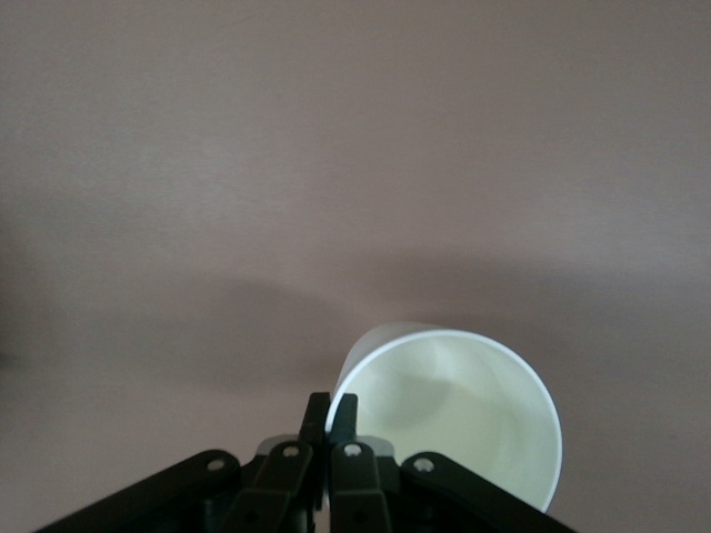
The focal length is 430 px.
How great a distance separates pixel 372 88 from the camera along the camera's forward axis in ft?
0.88

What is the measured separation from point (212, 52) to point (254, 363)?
0.20 m

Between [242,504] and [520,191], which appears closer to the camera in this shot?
[242,504]

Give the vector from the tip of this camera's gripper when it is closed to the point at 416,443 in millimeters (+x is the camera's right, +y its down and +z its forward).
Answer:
(38, 23, 47)

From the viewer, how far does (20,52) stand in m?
0.26

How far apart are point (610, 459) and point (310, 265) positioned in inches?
9.70

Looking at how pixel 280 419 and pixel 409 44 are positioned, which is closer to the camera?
pixel 409 44

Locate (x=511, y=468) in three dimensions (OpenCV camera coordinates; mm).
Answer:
(58, 74, 162)

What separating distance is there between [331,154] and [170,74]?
0.365 ft

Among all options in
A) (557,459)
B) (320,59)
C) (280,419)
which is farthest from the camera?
(280,419)

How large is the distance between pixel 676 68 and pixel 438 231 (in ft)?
0.60

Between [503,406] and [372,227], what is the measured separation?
0.465ft

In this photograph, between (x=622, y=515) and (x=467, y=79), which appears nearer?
(x=467, y=79)

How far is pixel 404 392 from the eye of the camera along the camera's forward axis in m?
0.21

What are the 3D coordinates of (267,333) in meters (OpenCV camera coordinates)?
(-0.060, 0.041, 0.283)

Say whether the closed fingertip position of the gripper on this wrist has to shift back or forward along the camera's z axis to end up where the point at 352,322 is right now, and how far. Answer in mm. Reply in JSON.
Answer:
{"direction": "forward", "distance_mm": 119}

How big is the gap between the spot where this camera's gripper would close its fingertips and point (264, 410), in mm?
138

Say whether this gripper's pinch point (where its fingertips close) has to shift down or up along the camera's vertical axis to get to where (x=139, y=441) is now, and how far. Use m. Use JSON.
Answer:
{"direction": "down", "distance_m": 0.053}

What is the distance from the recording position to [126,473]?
0.29m

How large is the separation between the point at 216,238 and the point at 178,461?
157 millimetres

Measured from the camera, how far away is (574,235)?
0.921ft

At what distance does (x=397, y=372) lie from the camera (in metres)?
0.21

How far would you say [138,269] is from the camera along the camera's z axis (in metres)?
0.28

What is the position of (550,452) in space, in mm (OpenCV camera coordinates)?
(65, 61, 144)

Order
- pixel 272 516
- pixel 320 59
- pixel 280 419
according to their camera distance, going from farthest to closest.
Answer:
pixel 280 419 → pixel 320 59 → pixel 272 516

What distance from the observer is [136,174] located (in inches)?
10.69

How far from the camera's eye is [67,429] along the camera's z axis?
0.29 metres
